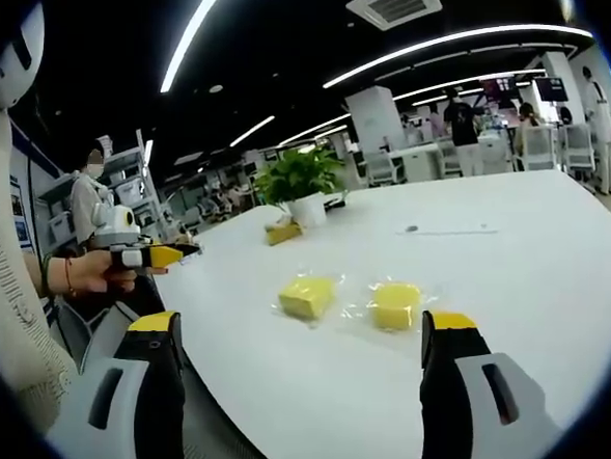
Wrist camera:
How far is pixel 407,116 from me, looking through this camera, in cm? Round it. Close to 495 cm.
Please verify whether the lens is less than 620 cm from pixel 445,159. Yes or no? yes
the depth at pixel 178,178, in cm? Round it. Roughly 499 cm.
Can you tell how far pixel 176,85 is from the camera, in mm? It's 2335 mm away.
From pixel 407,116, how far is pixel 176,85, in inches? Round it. Around 216 in, point to point.
